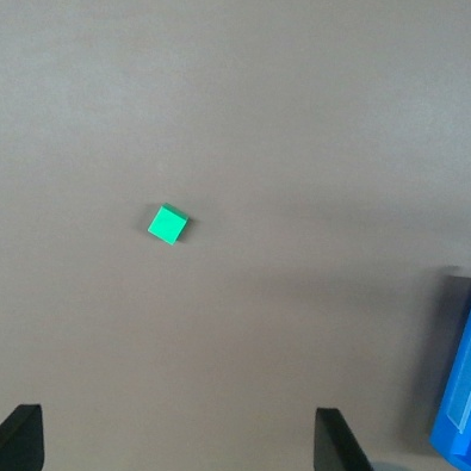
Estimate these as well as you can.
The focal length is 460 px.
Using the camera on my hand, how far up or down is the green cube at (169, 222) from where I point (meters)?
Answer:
0.076 meters up
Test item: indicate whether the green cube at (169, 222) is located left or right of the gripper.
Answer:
left
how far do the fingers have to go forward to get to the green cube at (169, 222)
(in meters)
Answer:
approx. 0.403 meters
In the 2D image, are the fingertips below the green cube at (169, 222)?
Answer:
yes
